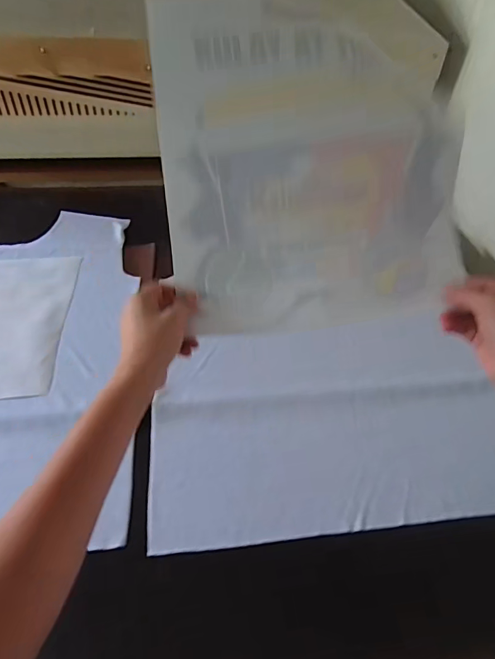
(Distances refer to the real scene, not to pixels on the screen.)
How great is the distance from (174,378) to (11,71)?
2.684ft

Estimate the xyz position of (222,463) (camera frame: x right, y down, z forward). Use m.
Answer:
(-0.034, 0.179, 0.579)

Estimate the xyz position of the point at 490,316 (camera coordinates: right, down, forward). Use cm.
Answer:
(22.7, -1.3, 40.1)

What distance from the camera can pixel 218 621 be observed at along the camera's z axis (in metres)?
0.475

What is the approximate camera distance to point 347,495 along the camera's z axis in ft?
1.792

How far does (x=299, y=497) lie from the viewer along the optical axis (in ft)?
1.801

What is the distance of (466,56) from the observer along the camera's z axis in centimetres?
103.0

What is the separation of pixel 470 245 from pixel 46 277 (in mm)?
966

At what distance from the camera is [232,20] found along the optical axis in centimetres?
41.0

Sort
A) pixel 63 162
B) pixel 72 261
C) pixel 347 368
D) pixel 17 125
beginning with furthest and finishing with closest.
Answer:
pixel 63 162 → pixel 17 125 → pixel 72 261 → pixel 347 368

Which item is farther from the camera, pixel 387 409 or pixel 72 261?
pixel 72 261

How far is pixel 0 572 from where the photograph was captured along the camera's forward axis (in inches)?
10.47

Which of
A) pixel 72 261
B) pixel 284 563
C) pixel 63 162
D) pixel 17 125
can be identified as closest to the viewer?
pixel 284 563

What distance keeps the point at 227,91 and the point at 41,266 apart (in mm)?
586

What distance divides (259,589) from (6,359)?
0.497 metres

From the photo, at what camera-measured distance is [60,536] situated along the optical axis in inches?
11.86

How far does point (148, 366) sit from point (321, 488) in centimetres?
31.1

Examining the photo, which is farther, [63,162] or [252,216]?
[63,162]

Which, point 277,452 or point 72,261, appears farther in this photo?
point 72,261

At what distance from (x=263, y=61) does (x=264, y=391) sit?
0.428 m

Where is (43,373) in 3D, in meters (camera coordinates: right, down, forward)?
(-0.313, 0.067, 0.657)

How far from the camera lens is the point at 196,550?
1.653 feet

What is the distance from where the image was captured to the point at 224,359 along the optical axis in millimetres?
667
